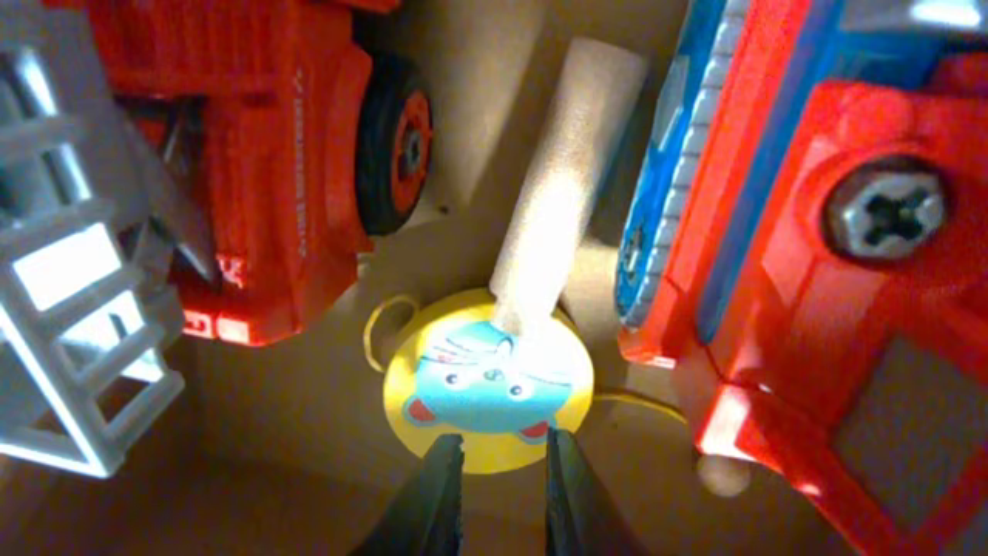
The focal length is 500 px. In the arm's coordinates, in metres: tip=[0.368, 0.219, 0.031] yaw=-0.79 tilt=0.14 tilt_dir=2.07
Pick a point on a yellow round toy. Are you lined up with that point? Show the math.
Yellow round toy: at (479, 385)
Where the gripper would land: (503, 389)
Gap right in the image: about -0.005 m
Gap up in the image: about 0.001 m
Image right, in the arm's axes = (cos(yaw), sin(yaw)) = (cos(-0.79), sin(-0.79)) = (0.704, -0.710)
Image up, in the arm's axes = (-sin(yaw), cos(yaw)) = (0.710, 0.704)
Move = gap right * image right + gap up * image up = -0.005 * (0.704, -0.710) + 0.001 * (0.710, 0.704) = (-0.003, 0.004) m
Target = tip + move = (0.368, 0.219) + (-0.003, 0.004) = (0.365, 0.223) m
Distance to move = sqrt((-0.003)^2 + 0.004^2) = 0.005 m
Lined up (within 0.02 m)? 0.005 < 0.02, so yes
